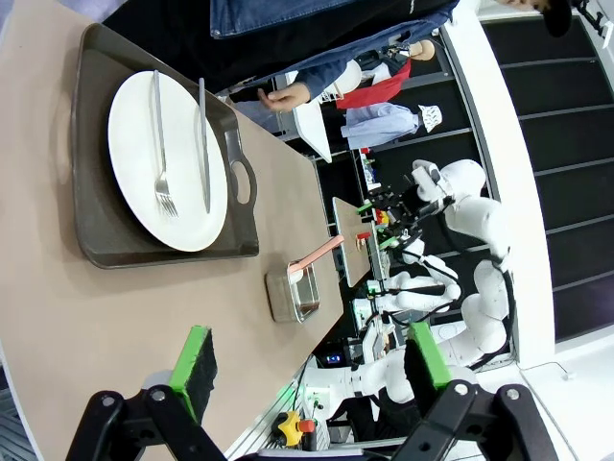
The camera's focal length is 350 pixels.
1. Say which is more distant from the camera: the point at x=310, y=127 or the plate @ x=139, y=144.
the point at x=310, y=127
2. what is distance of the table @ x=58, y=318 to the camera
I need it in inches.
9.7in
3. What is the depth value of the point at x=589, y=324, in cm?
343.0cm
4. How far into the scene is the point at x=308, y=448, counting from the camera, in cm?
95.7cm
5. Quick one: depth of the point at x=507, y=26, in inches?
147.0in
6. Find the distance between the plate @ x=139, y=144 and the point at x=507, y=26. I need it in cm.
538.7cm
